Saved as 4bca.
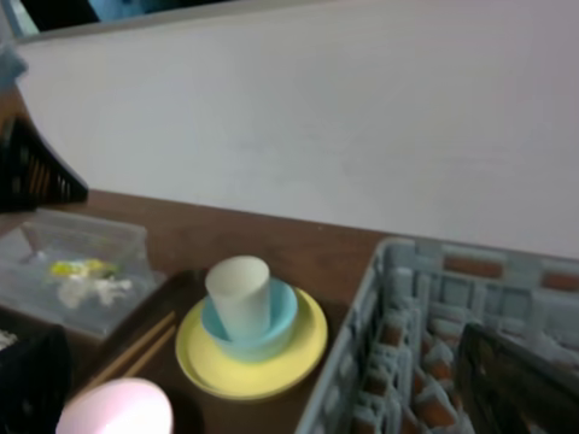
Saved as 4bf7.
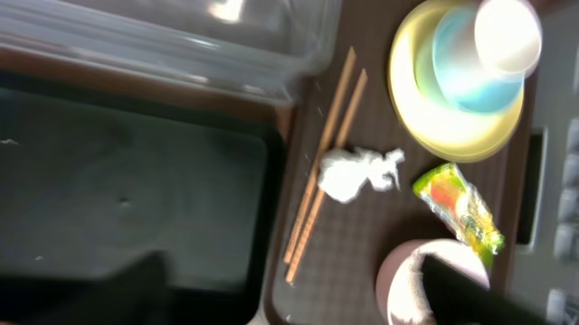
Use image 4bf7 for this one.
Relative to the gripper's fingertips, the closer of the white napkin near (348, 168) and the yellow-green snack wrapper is the white napkin.
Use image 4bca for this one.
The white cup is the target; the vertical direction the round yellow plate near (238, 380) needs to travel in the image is up.
